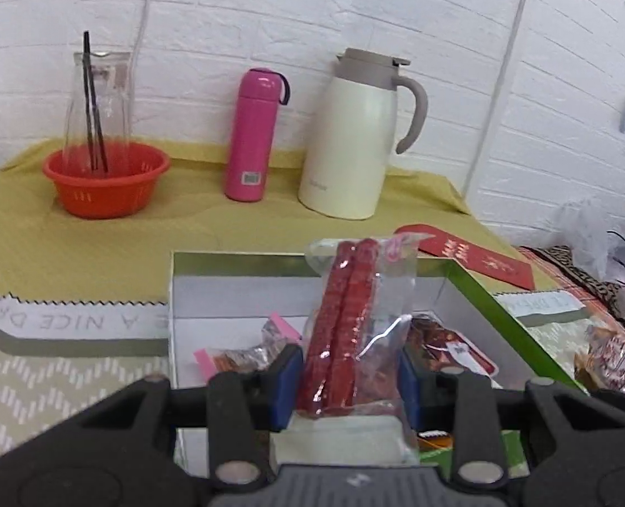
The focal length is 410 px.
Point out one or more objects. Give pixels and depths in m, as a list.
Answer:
- pink flask (253, 136): 0.592 m
- orange bowl (107, 182): 0.447 m
- open green-rimmed white box (451, 265): 0.416 m
- cream thermos jug (354, 138): 0.598 m

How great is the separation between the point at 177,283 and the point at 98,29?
0.45m

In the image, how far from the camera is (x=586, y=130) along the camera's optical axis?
2.816 ft

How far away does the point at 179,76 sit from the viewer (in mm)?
583

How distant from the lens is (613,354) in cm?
17.3

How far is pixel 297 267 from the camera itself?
366 mm

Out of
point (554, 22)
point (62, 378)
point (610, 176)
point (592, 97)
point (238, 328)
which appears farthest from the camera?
point (610, 176)

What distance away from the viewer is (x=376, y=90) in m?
0.57

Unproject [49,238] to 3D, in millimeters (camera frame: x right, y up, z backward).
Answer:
(-318, 18, -425)

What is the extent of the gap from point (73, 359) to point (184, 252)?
131 millimetres

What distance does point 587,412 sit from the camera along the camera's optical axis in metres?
0.07

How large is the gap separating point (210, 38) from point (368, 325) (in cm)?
57.9

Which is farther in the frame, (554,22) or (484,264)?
(554,22)

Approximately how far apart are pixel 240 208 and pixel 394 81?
0.976 feet

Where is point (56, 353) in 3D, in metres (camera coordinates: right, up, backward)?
(-0.212, -0.081, -0.286)

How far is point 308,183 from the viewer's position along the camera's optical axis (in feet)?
2.15

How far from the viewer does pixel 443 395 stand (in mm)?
94

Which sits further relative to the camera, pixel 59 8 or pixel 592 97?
pixel 592 97
